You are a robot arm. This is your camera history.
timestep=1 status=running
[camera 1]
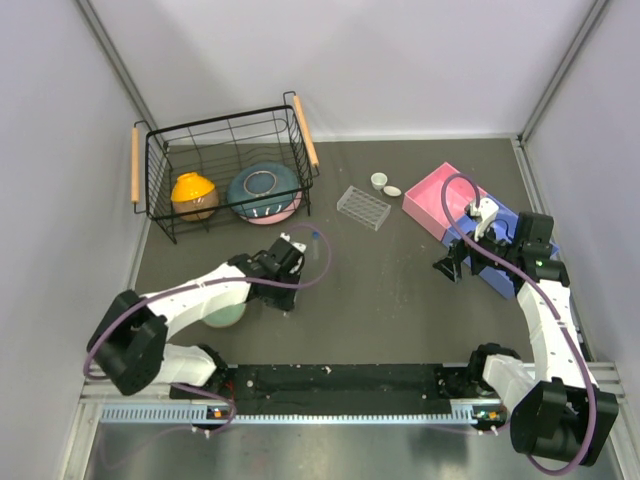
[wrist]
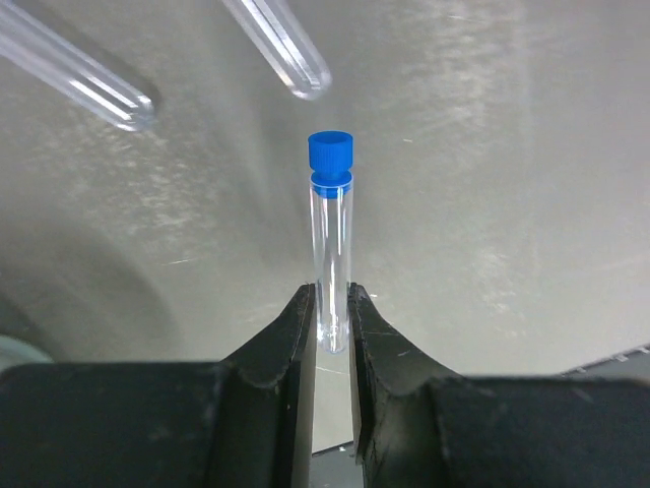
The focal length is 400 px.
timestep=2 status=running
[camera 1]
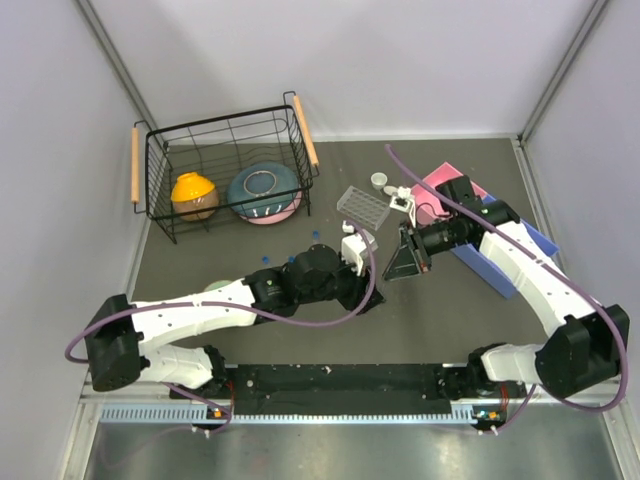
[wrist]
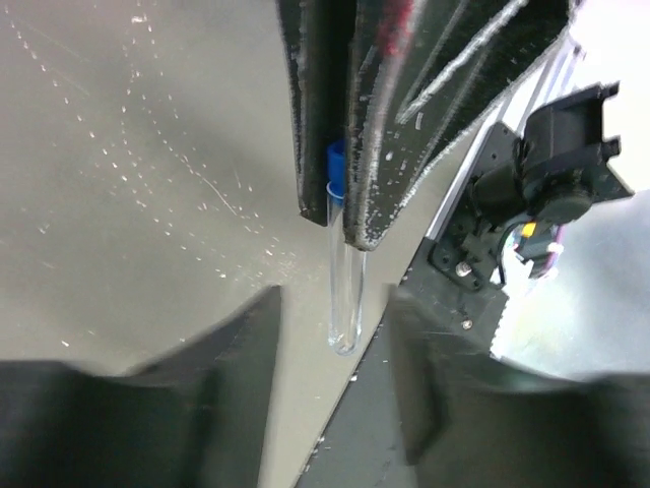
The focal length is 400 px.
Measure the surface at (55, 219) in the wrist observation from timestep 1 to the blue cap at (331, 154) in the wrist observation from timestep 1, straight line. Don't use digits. Eleven centimetres
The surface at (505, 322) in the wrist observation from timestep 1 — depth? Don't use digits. Twenty centimetres
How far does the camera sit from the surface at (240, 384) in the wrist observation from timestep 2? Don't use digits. Eight centimetres
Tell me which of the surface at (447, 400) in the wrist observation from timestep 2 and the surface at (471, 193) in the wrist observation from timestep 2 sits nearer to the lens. The surface at (447, 400) in the wrist observation from timestep 2
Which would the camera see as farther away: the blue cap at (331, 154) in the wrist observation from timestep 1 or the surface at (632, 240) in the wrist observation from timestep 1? The surface at (632, 240) in the wrist observation from timestep 1
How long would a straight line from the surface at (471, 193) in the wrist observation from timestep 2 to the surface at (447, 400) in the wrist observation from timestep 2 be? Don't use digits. Thirty-seven centimetres
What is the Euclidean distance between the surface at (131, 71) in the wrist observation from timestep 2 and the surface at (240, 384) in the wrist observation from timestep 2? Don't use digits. Thirty-one centimetres
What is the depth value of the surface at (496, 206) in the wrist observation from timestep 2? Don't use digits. Thirty-eight centimetres
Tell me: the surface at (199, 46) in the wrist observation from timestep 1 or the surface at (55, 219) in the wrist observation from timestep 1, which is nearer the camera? The surface at (199, 46) in the wrist observation from timestep 1
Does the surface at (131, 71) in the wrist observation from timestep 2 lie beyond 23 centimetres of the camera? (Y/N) Y
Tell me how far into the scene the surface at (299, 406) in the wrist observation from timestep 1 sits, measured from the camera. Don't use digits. Seven centimetres
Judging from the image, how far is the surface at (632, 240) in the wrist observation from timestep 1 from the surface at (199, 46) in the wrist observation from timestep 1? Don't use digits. Twenty centimetres
